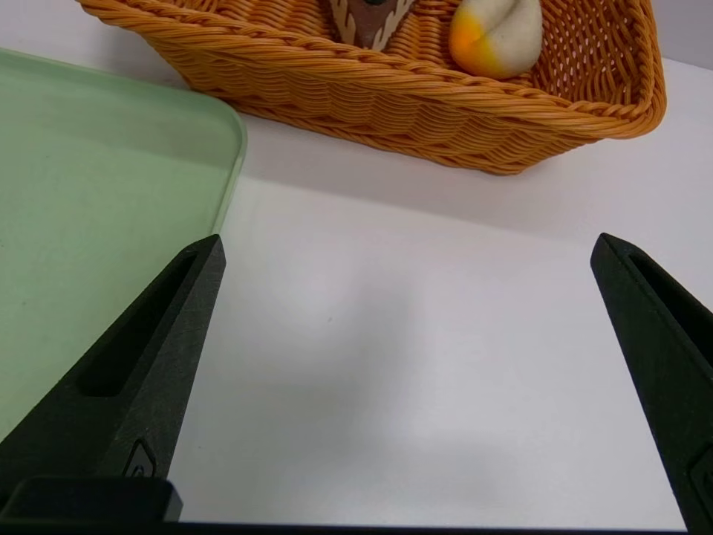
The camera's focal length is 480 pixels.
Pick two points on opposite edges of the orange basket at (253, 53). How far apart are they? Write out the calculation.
True size ≈ 26.1 cm
Opposite edges: (191, 87), (663, 87)
Size in the image = 663 - 191 = 472 px
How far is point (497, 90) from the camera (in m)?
0.23
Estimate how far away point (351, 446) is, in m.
0.23
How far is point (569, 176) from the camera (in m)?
0.33
